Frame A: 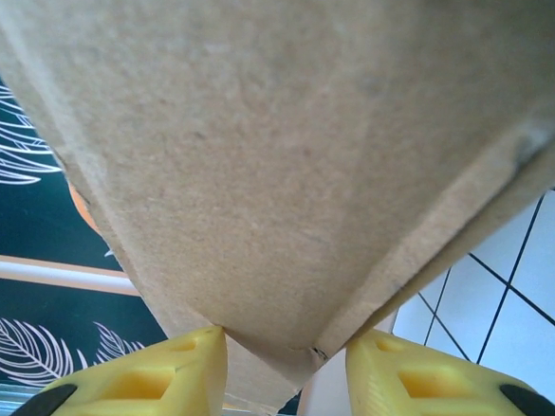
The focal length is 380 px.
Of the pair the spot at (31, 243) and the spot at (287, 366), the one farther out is the spot at (31, 243).
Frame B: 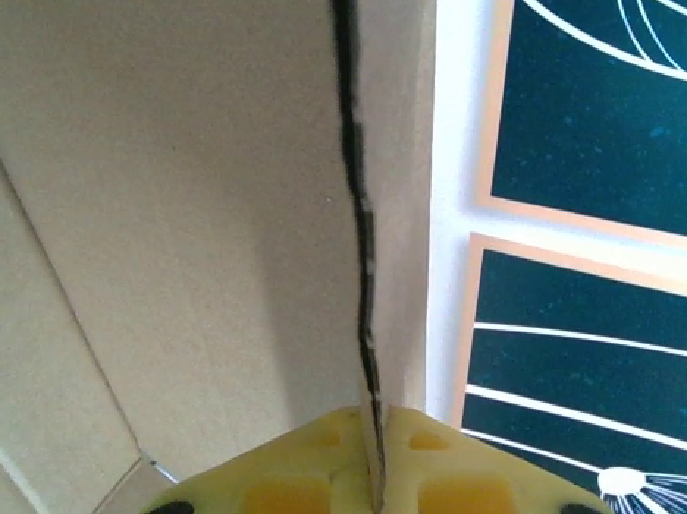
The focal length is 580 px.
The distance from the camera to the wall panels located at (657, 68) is 30.0 cm.
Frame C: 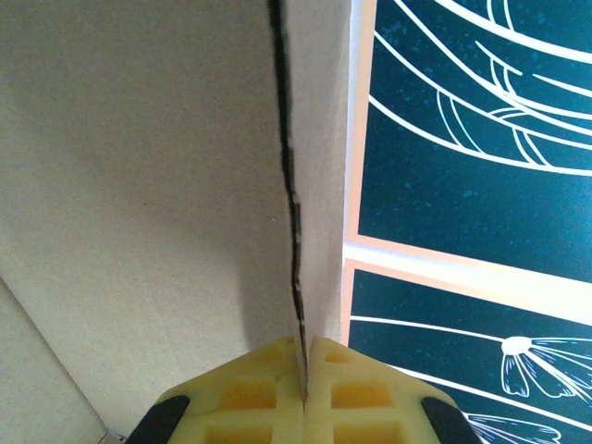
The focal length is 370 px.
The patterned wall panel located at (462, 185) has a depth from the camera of 29.8 cm.
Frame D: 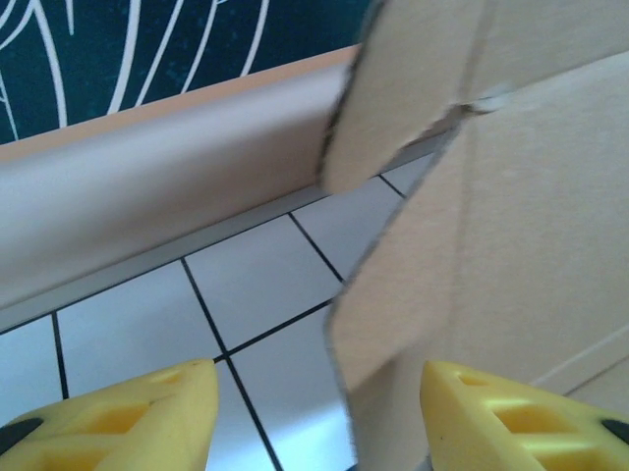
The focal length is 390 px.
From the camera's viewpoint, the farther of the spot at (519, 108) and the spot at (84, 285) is the spot at (84, 285).
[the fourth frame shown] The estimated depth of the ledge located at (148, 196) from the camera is 31.4 cm.
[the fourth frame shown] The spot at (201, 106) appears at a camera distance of 29.1 cm.
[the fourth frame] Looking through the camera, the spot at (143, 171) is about 29.9 cm away.
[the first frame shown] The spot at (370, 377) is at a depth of 7.2 cm.
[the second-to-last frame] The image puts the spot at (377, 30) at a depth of 26.6 cm.
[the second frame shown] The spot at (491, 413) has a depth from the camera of 49.7 cm.
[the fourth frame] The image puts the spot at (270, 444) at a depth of 22.4 cm.
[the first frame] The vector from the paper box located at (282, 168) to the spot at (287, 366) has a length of 7.7 cm.
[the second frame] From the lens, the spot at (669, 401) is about 41.0 cm away.
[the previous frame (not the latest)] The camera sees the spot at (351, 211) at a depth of 35.3 cm.
